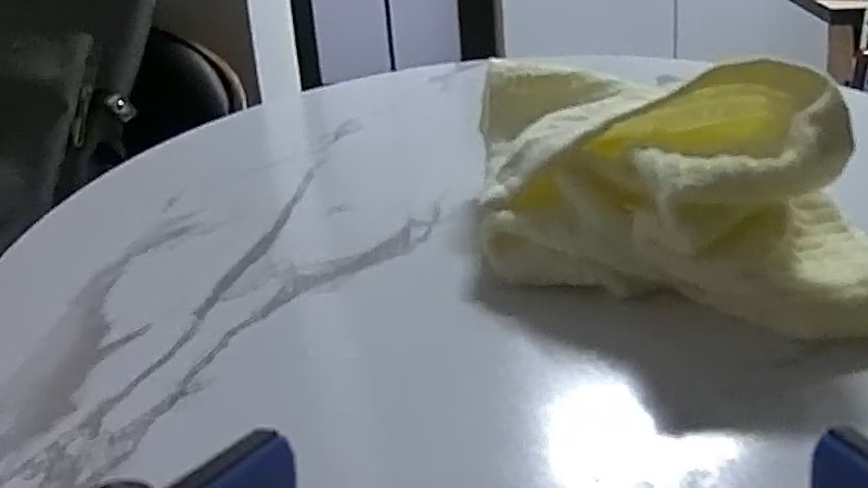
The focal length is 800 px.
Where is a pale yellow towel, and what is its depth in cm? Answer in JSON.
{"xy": [616, 184], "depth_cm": 29.7}
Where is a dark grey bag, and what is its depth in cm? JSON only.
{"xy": [2, 87], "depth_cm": 65.0}
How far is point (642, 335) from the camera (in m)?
0.281
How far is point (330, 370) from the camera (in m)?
0.268
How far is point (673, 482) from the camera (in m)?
0.218
